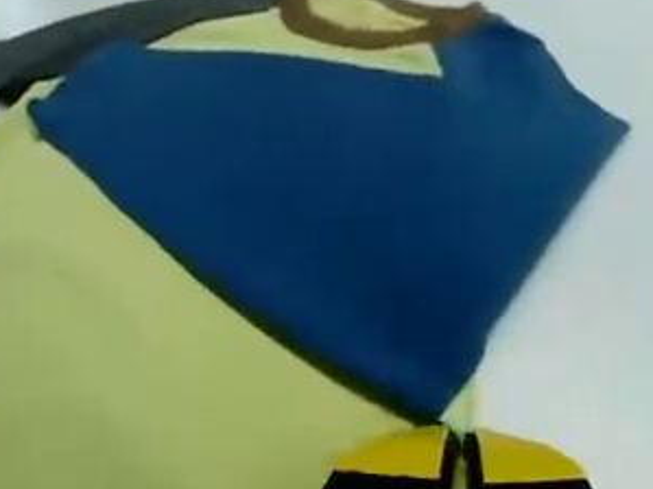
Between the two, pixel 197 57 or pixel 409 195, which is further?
pixel 197 57

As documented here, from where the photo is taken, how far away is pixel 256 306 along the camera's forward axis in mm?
159

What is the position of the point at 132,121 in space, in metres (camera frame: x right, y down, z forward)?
(-0.104, -0.060, 0.222)

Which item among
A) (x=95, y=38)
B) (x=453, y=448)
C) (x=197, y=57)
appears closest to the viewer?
(x=453, y=448)

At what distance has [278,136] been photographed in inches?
7.69

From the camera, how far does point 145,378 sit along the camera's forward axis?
147mm

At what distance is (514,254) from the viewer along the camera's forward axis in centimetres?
14.7

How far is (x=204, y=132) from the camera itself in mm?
206

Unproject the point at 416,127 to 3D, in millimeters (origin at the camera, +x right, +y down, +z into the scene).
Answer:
(36, -48, 184)

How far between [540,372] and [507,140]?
0.094 metres

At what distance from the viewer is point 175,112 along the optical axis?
21.8cm

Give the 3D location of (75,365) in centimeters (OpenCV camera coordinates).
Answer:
(-9.7, 4.5, 15.3)

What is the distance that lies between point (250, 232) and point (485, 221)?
0.282 ft

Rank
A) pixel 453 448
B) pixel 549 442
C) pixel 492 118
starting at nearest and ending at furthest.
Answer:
1. pixel 453 448
2. pixel 549 442
3. pixel 492 118

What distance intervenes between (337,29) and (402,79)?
66 mm

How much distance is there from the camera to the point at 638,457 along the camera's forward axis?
0.104m

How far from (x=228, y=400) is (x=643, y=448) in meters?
0.127

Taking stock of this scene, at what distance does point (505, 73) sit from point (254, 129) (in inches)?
4.69

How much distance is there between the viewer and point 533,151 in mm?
168

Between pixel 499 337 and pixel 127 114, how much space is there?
0.207 m

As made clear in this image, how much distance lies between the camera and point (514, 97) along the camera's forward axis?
0.185m

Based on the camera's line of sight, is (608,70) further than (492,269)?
Yes

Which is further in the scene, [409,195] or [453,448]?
[409,195]
